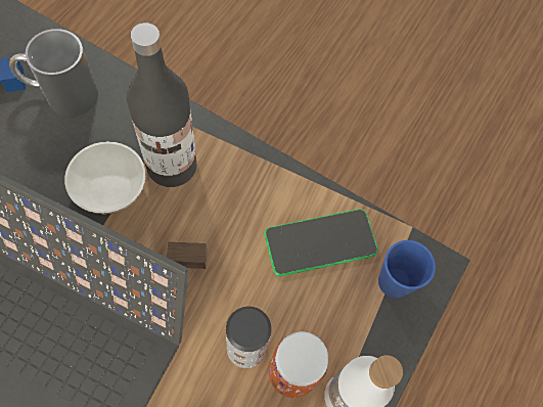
Prompt: Is distance camera to the block at 188,254 smaller than 54 inches?
Response: yes

Prompt: Is distance camera to the phone at 320,242 smaller than 20 inches?
Response: no

Prompt: Is distance camera to the can at 247,336 smaller than 40 inches?
Response: yes

Prompt: Is distance camera to the mug at 62,86 smaller than 20 inches?
Response: no

Prompt: Is distance camera to point 97,156 smaller than 70 inches?
Response: yes

